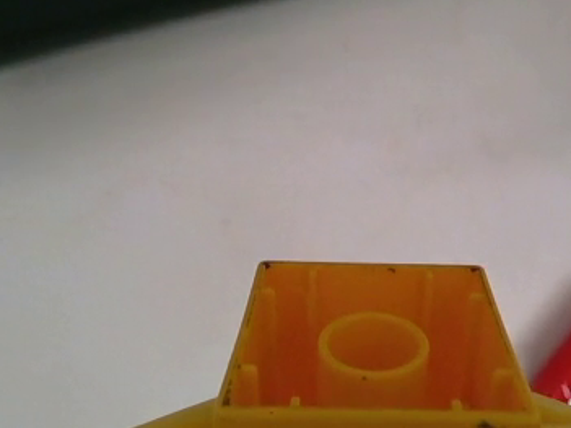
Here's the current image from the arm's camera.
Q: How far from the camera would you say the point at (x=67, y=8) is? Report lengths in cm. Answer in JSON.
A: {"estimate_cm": 20.3}
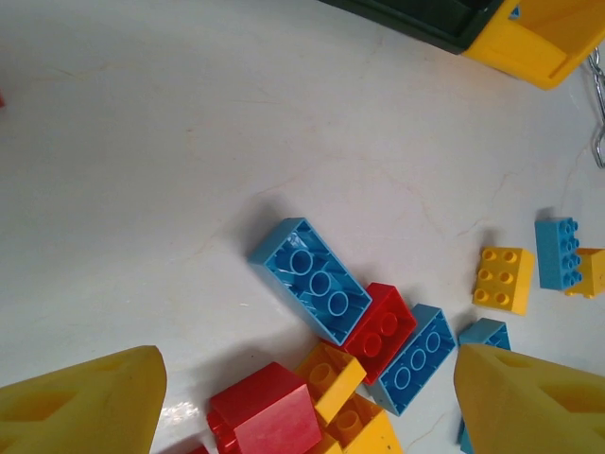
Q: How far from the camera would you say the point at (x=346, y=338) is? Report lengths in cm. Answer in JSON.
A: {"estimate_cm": 19.4}
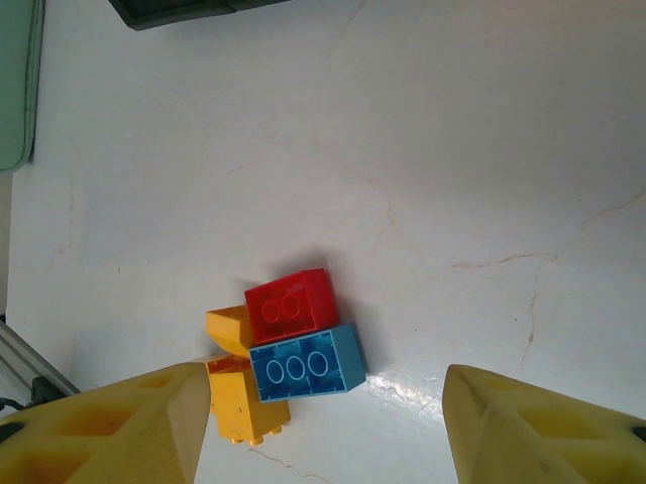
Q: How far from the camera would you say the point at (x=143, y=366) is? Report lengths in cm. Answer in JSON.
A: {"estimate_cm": 35.0}
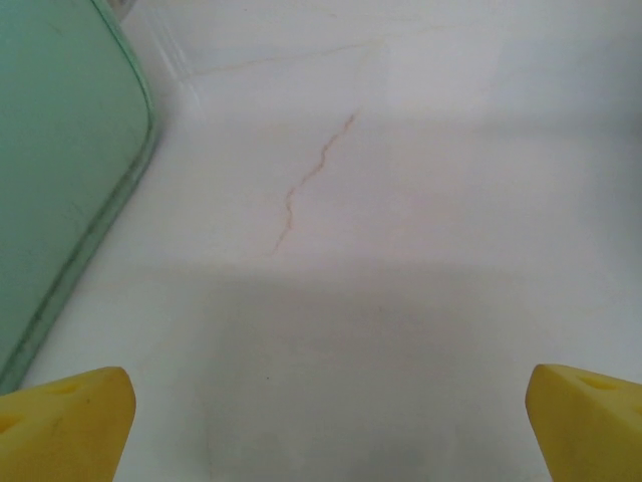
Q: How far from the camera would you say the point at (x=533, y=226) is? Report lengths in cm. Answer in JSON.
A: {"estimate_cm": 17.5}
